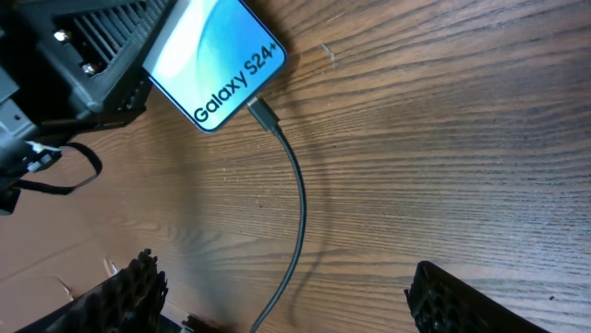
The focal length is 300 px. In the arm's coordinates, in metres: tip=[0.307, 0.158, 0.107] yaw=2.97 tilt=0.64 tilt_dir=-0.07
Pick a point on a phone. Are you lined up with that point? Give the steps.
Phone: at (216, 55)
Going straight down, the gripper lands at: (410, 151)
Error right in the picture ≈ -0.113 m
Error up in the picture ≈ 0.047 m
Picture right, in the arm's axes = (cos(yaw), sin(yaw)) = (cos(2.97), sin(2.97)) = (-0.985, 0.171)
Picture up, in the arm's axes = (-sin(yaw), cos(yaw)) = (-0.171, -0.985)
Move = error right · picture right + error up · picture up = -0.113 · (-0.985, 0.171) + 0.047 · (-0.171, -0.985) = (0.103, -0.066) m
Goal = tip + move = (0.307, 0.158) + (0.103, -0.066) = (0.410, 0.092) m
Distance to move = √(0.103² + (-0.066)²) = 0.122 m
Lined up (within 0.02 m)? 0.122 ≥ 0.02, so no
